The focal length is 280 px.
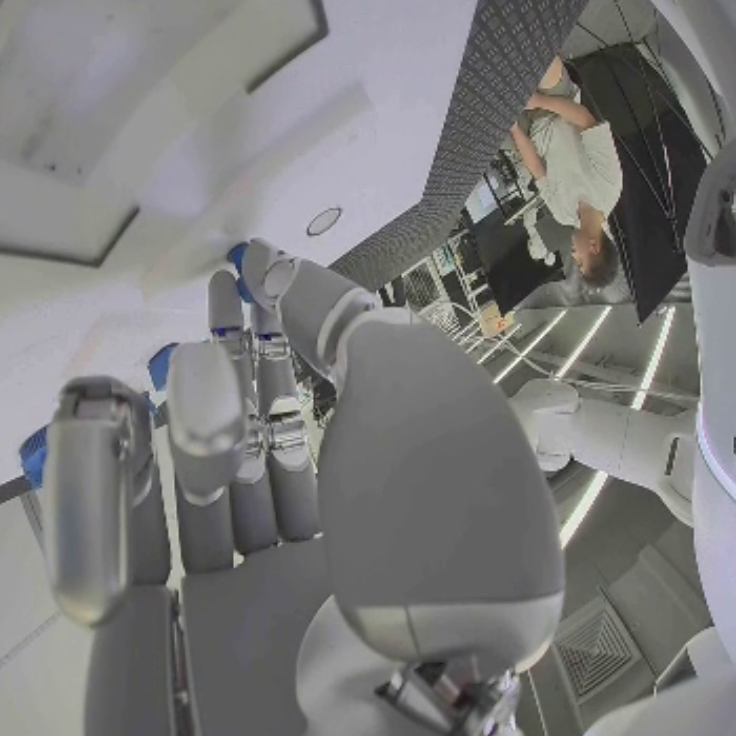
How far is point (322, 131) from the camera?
89 millimetres

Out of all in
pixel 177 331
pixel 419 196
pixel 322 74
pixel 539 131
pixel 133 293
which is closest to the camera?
pixel 322 74

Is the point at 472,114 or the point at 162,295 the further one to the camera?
the point at 472,114

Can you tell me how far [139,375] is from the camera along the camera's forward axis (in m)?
0.152

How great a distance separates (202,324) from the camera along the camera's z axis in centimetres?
15.9

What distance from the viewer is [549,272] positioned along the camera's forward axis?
2.908 meters

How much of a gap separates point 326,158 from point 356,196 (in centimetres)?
5.1

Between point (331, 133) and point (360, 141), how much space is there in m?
0.022

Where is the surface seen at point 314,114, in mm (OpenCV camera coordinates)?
(-16, -68, 79)

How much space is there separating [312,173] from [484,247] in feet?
9.683

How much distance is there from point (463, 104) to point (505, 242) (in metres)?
3.009

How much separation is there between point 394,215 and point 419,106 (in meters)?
0.125

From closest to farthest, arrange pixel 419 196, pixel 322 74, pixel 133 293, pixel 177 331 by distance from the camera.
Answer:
pixel 322 74, pixel 133 293, pixel 177 331, pixel 419 196

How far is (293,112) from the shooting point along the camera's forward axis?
71 mm

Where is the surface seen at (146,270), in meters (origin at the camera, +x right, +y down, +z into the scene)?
(-0.084, -0.031, 0.084)

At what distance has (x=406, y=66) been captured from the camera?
84 millimetres

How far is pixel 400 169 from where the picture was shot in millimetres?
159

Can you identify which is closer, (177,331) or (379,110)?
(379,110)

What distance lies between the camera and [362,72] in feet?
0.248

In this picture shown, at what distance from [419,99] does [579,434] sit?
0.484m

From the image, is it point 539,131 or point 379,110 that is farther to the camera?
point 539,131

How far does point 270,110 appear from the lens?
0.064 metres

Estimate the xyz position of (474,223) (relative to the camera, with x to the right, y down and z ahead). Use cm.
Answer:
(104.5, -109.8, 253.0)
